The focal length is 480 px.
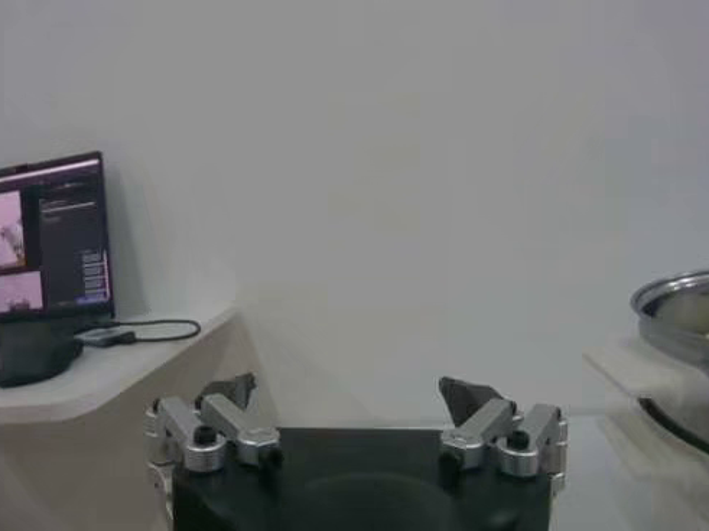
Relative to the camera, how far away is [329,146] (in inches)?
26.65

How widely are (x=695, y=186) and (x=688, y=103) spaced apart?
0.334ft

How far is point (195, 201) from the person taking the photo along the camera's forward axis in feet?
2.367

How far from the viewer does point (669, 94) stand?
598mm

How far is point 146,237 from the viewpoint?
2.436ft

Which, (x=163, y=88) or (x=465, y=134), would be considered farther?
(x=163, y=88)

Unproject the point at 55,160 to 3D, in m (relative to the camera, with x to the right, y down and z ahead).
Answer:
(-0.471, -0.165, 0.719)

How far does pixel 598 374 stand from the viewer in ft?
2.104

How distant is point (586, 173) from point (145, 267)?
659 mm

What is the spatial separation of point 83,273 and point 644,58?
825 millimetres

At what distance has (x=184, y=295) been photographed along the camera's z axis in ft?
2.427

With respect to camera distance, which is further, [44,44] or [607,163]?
[44,44]

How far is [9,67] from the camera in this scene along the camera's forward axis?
0.763 meters

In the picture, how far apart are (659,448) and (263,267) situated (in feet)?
1.731

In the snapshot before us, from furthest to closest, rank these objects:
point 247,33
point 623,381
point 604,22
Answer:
point 247,33, point 604,22, point 623,381

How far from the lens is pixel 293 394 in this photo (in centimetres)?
72.3

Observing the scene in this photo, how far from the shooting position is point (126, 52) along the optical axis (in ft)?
2.364

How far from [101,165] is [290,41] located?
342mm

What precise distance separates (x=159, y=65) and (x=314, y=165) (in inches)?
11.51

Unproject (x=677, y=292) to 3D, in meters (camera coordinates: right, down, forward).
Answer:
(0.285, 0.024, 0.431)

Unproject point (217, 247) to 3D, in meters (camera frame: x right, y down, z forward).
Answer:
(-0.212, -0.028, 0.722)

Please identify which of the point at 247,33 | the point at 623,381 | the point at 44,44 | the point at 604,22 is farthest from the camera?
the point at 44,44

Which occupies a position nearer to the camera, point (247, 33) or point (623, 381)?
point (623, 381)
